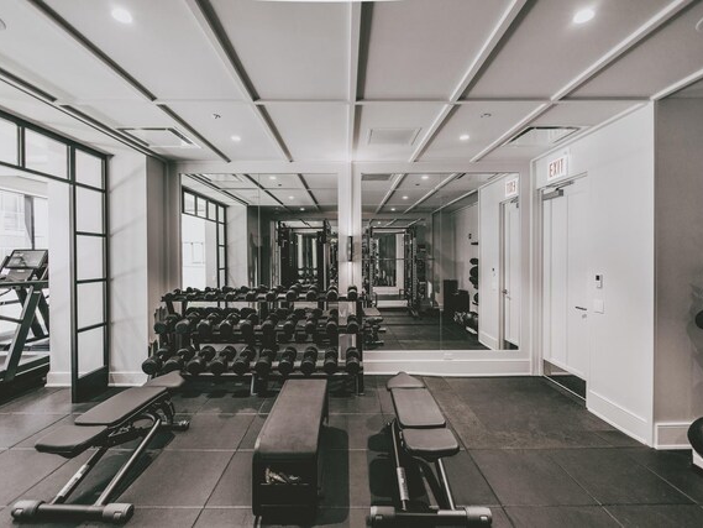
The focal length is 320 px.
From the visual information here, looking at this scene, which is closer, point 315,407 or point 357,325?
point 315,407

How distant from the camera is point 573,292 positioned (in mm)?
3497

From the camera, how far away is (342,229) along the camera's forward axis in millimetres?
4086

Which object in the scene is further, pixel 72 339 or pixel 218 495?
pixel 72 339

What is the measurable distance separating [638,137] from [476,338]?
3.46 m

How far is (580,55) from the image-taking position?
6.33 ft

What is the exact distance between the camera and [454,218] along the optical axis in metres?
5.69

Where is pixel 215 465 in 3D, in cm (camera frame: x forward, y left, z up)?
(231, 97, -143)

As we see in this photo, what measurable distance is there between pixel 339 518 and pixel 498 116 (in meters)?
3.15

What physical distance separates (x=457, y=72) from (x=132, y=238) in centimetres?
367

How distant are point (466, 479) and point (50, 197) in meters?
4.80

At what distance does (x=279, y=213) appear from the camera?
5.06 m

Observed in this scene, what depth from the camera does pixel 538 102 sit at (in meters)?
2.49

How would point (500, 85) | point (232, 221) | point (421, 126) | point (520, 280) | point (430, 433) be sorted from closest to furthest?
point (430, 433), point (500, 85), point (421, 126), point (520, 280), point (232, 221)

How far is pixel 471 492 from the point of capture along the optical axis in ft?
6.64

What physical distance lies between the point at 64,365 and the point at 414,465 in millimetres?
3955

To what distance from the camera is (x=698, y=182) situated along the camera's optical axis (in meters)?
2.44

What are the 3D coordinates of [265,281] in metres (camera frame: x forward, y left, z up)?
(4.79, 1.28, -0.25)

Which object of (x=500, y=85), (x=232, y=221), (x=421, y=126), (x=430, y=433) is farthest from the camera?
(x=232, y=221)

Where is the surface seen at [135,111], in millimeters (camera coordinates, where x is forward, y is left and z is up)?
(2666, 1780, 1252)

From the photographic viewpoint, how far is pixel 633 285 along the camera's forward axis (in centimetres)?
264

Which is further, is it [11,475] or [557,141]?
[557,141]

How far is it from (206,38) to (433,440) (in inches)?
100
